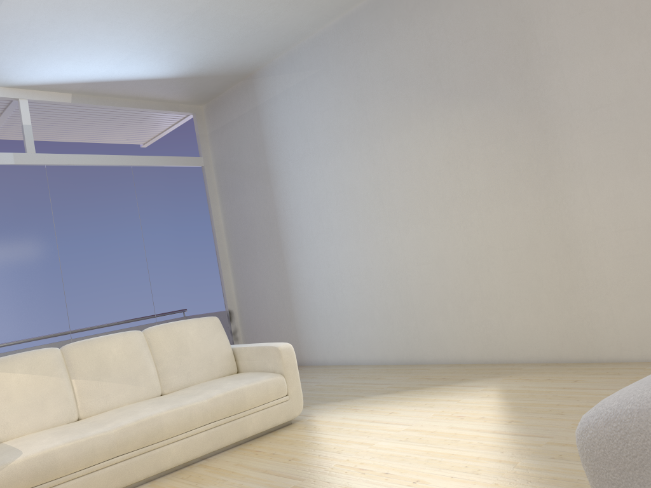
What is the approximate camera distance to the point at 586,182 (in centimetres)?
417

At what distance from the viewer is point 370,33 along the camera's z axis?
551 centimetres

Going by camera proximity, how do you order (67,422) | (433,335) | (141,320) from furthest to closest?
1. (141,320)
2. (433,335)
3. (67,422)

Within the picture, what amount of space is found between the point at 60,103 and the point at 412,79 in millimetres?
4039

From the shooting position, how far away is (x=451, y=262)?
5.08 meters

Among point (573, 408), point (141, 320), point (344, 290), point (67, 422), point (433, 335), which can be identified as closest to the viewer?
point (573, 408)

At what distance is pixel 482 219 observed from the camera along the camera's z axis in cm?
481

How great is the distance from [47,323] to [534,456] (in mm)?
5146

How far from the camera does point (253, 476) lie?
305 cm

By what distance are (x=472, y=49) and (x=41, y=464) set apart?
4281mm

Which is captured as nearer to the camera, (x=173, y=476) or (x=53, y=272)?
(x=173, y=476)

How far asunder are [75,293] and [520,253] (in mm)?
4655

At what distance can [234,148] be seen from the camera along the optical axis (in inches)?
287

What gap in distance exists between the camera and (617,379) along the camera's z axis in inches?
144

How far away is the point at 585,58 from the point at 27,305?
223 inches

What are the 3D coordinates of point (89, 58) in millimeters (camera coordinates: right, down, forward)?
(-2386, -1878, 5712)

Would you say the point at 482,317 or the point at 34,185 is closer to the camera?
the point at 482,317

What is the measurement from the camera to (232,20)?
214 inches

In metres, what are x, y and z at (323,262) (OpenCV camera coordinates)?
(-0.02, 0.20, 6.27)

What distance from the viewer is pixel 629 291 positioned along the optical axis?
13.2 feet

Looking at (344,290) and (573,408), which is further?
(344,290)

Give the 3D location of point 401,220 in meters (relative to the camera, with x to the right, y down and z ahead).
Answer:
(0.73, -0.23, 5.44)

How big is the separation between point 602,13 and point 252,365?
11.9 feet
